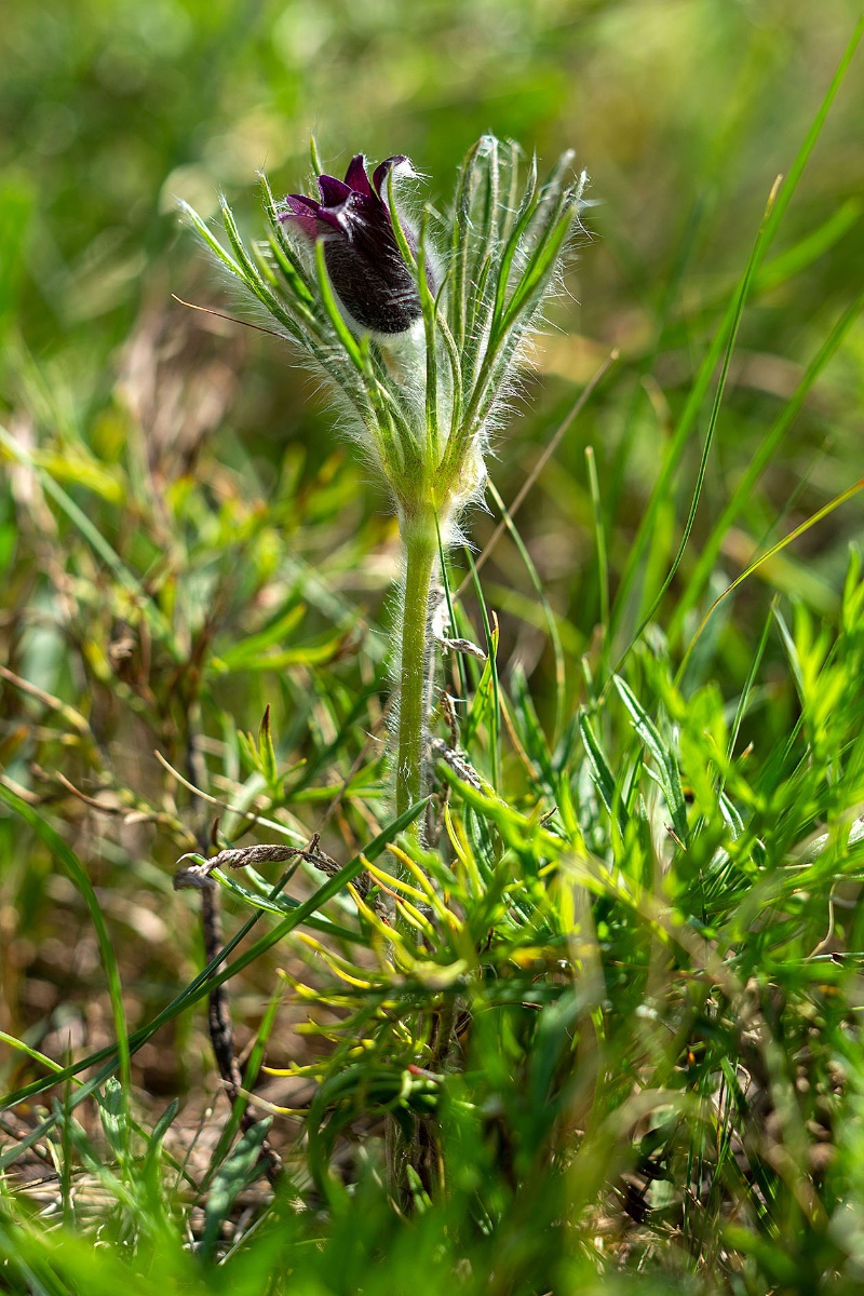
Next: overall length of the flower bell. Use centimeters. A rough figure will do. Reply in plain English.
It's about 3 cm long.

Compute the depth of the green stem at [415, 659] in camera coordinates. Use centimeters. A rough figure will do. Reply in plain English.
It's roughly 24 cm from the lens.

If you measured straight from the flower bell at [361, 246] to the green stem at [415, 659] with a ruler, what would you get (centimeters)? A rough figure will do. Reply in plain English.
It's about 7 cm.

